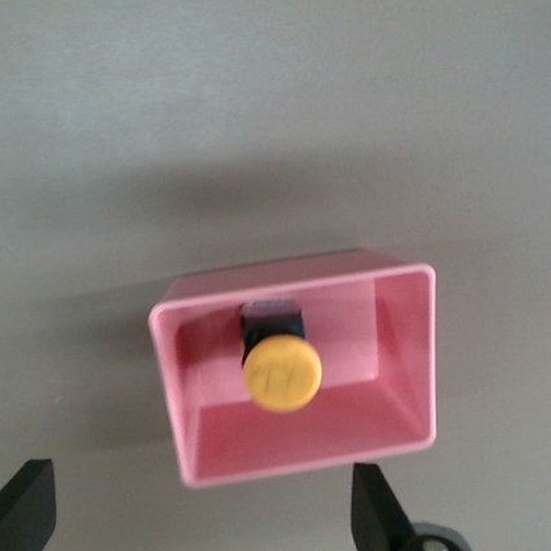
How far forward along the gripper's pointing direction does the yellow button sit relative to the gripper's fingertips? [inches] No need to be exact. Number only. -> 3
Would the pink bin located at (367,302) remain out ahead of the end effector after it moves 4in forward? Answer yes or no. -> yes
With respect to the gripper, is the yellow button located on the left or on the right? -> right
Before grasping the pink bin, does the gripper need to go left? Answer yes or no. -> no
